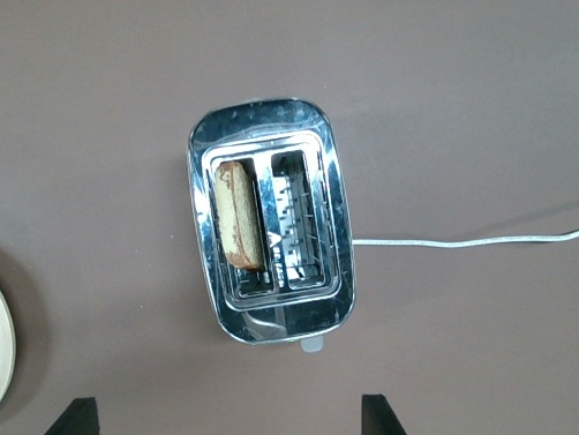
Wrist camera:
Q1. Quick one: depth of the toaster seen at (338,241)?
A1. Roughly 45.3 cm.

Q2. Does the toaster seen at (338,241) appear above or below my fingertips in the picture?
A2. Above.

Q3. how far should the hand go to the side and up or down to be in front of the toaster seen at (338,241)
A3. Right 9.3 cm; up 2.6 cm.

